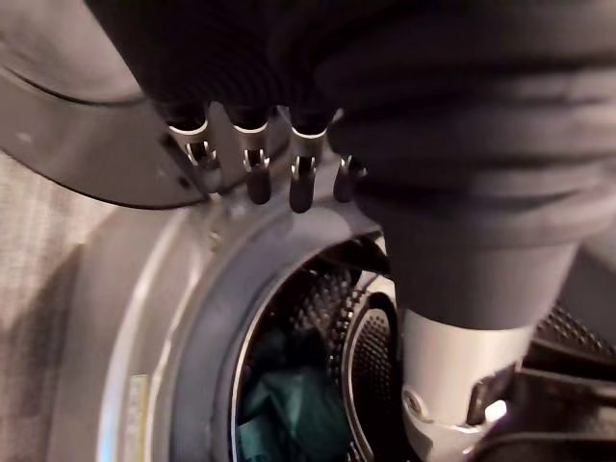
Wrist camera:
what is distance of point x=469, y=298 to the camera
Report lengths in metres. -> ~0.068 metres
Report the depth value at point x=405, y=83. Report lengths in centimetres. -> ~5.3 centimetres
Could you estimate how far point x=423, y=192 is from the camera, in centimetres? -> ~6.3 centimetres
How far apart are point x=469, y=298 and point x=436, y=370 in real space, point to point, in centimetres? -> ~2.8 centimetres
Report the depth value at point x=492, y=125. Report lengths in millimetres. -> ~52 millimetres
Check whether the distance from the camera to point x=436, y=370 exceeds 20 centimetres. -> No
